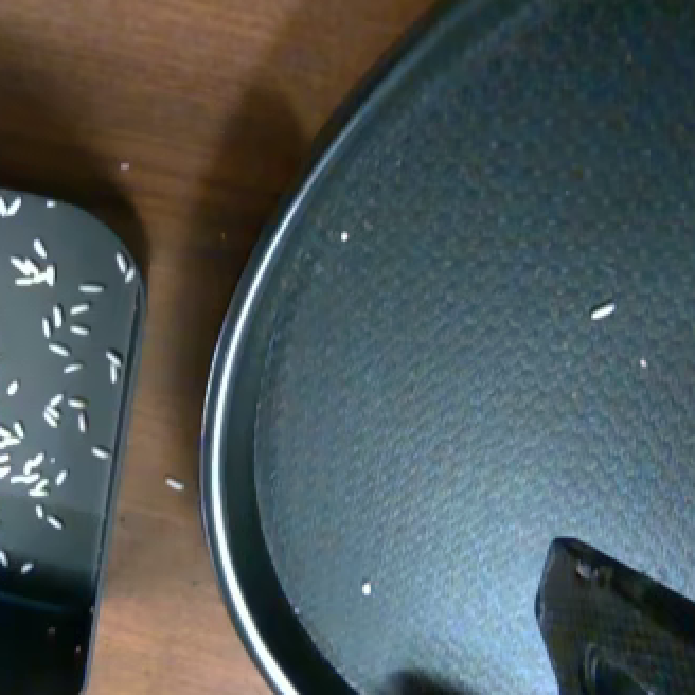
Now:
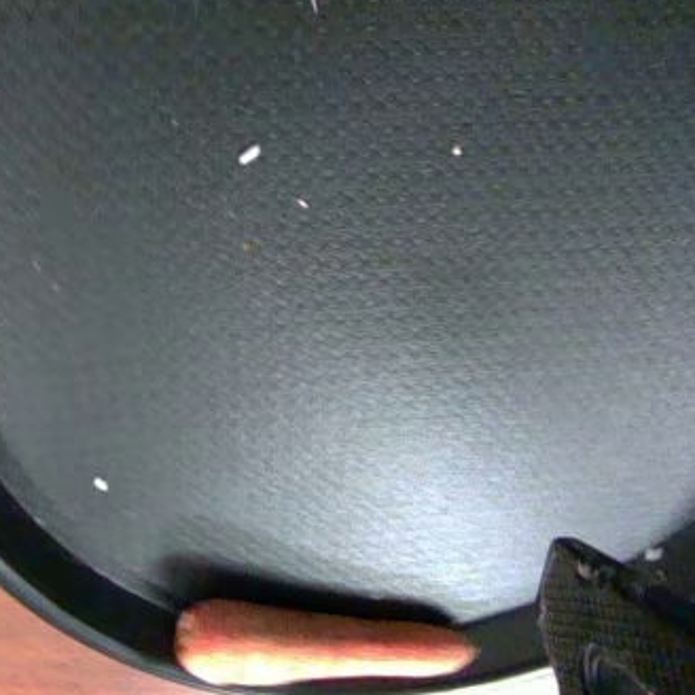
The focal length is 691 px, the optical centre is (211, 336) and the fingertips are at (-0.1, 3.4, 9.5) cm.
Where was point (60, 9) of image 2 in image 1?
[457, 164]
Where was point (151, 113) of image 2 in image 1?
[516, 261]
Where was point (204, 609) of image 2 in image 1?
out of view
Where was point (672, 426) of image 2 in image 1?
out of view
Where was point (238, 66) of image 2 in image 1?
[614, 231]
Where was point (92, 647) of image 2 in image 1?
out of view
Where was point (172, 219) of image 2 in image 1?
[509, 357]
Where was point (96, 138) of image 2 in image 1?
[455, 276]
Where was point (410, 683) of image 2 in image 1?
out of view
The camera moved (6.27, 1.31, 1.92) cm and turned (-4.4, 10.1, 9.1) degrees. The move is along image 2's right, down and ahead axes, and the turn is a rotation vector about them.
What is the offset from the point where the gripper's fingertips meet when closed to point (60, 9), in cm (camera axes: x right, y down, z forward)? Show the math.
Same point in image 1: (457, 164)
Lens distortion: small
With the camera's turn undone = (457, 164) rotated by (4.4, -10.1, -9.1) degrees = (298, 88)
Parallax in x = 298 - 60 = 238 px
Pixels from centre = 298 - 211 = 87 px
Depth = (focal length · move right - pixels from centre · move ahead) / parallax = (691 · 6.27 - 87 · 1.92) / 238 = (4332.57 - 167.04) / 238 = 4165.53 / 238 = 17.5 cm
Right of the camera = (x - centre x) · depth / focal length = (60 - 211) · 17.5 / 691 = -3.8 cm
Down from the camera = (y - centre y) · depth / focal length = (9 - 336) · 17.5 / 691 = -8.3 cm
From the fingertips = (right, down, depth) - fingertips = (-3.8, -8.3, 17.5) - (-0.1, 3.4, 9.5) = (-3.7, -11.7, 8.0) cm
Would closing now pinch that exact spot? no
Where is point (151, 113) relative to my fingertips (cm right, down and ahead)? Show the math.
Same point in image 1: (516, 261)
Lens distortion: small
With the camera's turn undone = (516, 261) rotated by (4.4, -10.1, -9.1) degrees = (364, 177)
Parallax in x = 364 - 151 = 213 px
Pixels from centre = 364 - 211 = 153 px
Depth = (focal length · move right - pixels from centre · move ahead) / parallax = (691 · 6.27 - 153 · 1.92) / 213 = (4332.57 - 293.76) / 213 = 4038.81 / 213 = 19.0 cm
Right of the camera = (x - centre x) · depth / focal length = (151 - 211) · 19.0 / 691 = -1.6 cm
Down from the camera = (y - centre y) · depth / focal length = (113 - 336) · 19.0 / 691 = -6.1 cm
From the fingertips = (right, down, depth) - fingertips = (-1.6, -6.1, 19.0) - (-0.1, 3.4, 9.5) = (-1.5, -9.5, 9.5) cm
Would closing now pinch that exact spot? no
